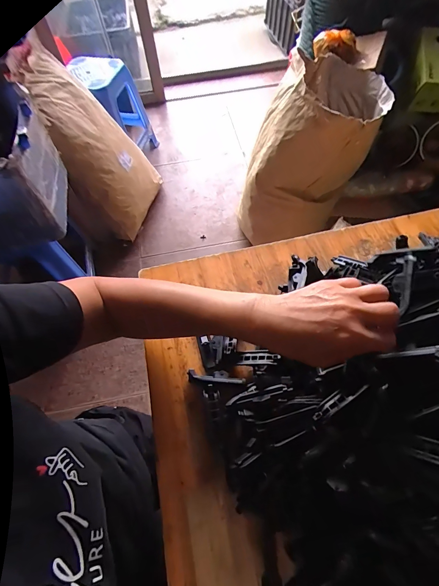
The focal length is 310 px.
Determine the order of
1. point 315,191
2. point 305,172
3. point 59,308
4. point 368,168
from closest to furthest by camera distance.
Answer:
point 59,308
point 305,172
point 315,191
point 368,168

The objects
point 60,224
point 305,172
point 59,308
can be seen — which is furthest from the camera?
point 305,172

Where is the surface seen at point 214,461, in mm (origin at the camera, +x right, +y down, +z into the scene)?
(-6, 181, 330)

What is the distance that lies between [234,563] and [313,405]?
6.65 inches

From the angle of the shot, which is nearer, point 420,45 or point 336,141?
point 336,141

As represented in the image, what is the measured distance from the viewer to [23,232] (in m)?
0.841

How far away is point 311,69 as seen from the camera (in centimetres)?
97.0

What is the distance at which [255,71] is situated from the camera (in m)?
1.994

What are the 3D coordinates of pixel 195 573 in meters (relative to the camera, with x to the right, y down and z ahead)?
(-0.022, 0.267, 0.293)

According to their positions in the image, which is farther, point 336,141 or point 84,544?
point 336,141

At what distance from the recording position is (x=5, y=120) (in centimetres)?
72.4

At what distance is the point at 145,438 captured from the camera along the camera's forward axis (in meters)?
0.479

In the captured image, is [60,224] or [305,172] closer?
[60,224]

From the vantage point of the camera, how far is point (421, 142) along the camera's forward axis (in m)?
1.200

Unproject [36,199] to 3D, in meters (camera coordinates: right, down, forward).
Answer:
(-0.433, -0.222, 0.728)

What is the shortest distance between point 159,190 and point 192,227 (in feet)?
0.855

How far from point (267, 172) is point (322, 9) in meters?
0.674

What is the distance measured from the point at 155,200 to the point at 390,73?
1.088m

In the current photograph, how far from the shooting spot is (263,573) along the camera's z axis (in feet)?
0.958

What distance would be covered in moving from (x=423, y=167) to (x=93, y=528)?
1426mm

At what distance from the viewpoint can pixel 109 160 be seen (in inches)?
43.36

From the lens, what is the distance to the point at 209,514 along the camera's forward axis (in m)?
0.311

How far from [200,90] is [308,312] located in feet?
6.452
